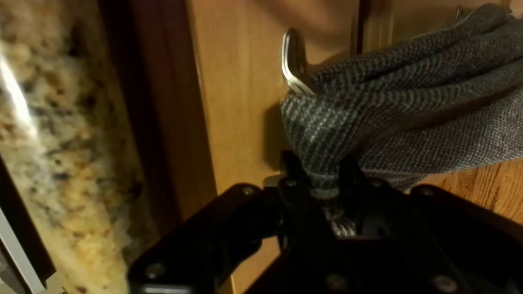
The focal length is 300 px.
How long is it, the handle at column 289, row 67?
0.032 m end to end.
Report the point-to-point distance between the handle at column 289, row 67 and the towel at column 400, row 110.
Approximately 0.062 m.
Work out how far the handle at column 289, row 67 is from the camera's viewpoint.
The depth is 0.155 m.
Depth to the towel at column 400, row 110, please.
Depth: 0.155 m.
